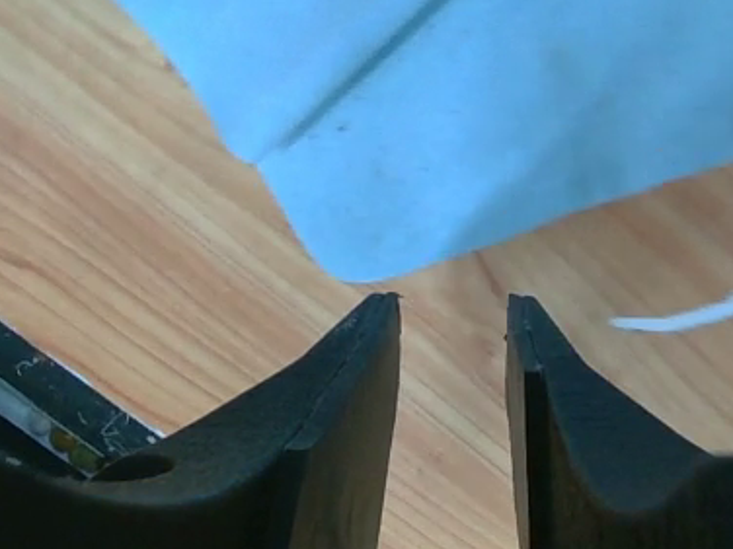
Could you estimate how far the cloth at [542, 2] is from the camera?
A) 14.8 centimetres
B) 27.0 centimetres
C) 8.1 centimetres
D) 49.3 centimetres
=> A
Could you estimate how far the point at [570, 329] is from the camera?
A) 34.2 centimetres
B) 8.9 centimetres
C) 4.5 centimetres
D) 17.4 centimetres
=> D
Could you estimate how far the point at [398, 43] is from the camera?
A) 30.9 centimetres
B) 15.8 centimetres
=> B
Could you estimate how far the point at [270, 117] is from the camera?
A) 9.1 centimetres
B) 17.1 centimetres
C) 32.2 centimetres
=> B
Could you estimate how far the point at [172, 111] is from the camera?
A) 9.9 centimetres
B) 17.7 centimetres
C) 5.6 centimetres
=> B
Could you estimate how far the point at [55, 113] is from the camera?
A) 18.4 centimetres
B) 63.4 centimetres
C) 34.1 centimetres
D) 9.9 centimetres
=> A
